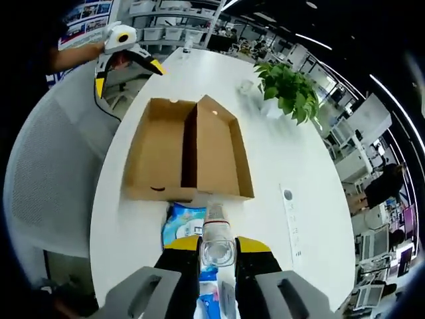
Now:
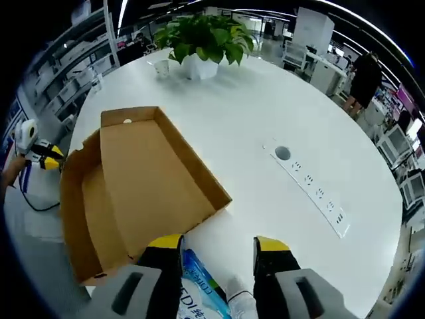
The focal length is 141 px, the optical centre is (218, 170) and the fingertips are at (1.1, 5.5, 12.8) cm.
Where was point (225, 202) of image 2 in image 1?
[249, 196]
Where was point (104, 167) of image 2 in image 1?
[197, 133]
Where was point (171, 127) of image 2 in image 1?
[240, 138]
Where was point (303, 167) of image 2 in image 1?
[294, 210]
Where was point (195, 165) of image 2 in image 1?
[244, 168]
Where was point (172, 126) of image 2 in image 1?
[241, 138]
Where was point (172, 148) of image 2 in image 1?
[233, 149]
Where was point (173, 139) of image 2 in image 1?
[237, 145]
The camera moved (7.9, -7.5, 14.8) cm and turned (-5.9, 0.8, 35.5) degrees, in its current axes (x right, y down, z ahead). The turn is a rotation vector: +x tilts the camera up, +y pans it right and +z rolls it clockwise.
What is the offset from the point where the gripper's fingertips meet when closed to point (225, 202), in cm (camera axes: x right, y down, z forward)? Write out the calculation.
Match in image 1: (249, 196)
Lens distortion: small
Without the rotation = (249, 196) rotated by (5.9, -0.8, -35.5) degrees = (252, 160)
Parallax in y = 160 - 202 = -42 px
Pixels from centre = 160 - 170 = -10 px
Depth = (focal length · move down - pixels from centre · move ahead) / parallax = (141 · (-7.5) - (-10) · 14.8) / (-42) = (-1057.5 - (-148)) / (-42) = -909.5 / (-42) = 21.7 cm
Right of the camera = (x - centre x) · depth / focal length = (225 - 218) · 21.7 / 141 = 1.1 cm
Down from the camera = (y - centre y) · depth / focal length = (202 - 170) · 21.7 / 141 = 4.9 cm
Offset = (right, down, depth) - fingertips = (1.1, 4.9, 21.7) - (1.1, 5.5, 12.8) = (0.0, -0.6, 8.9) cm
Would the fingertips close on that exact spot? no
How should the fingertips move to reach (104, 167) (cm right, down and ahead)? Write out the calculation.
Match in image 1: (197, 133)
Lens distortion: too large to triangulate
Estimated depth ≈ 17.9 cm
Right of the camera ≈ -19.0 cm
Down from the camera ≈ -0.5 cm
Offset = (right, down, depth) - fingertips = (-19.0, -0.5, 17.9) - (1.1, 5.5, 12.8) = (-20.1, -6.0, 5.1) cm
Would the fingertips close on that exact spot? no
